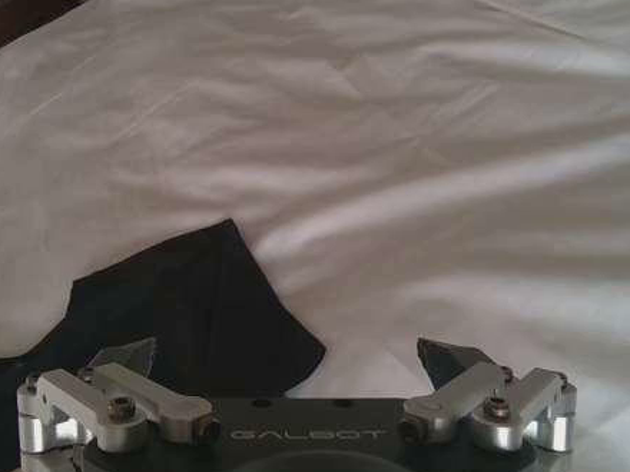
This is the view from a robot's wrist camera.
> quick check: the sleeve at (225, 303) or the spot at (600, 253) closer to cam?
the spot at (600, 253)
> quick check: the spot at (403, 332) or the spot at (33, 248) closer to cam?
the spot at (403, 332)
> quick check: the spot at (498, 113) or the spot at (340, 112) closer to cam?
the spot at (498, 113)
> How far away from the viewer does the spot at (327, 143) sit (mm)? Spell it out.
six hundred twenty-seven millimetres
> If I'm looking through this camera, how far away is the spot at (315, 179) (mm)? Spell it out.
five hundred ninety-two millimetres
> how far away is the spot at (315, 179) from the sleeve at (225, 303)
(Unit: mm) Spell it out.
one hundred sixty-seven millimetres
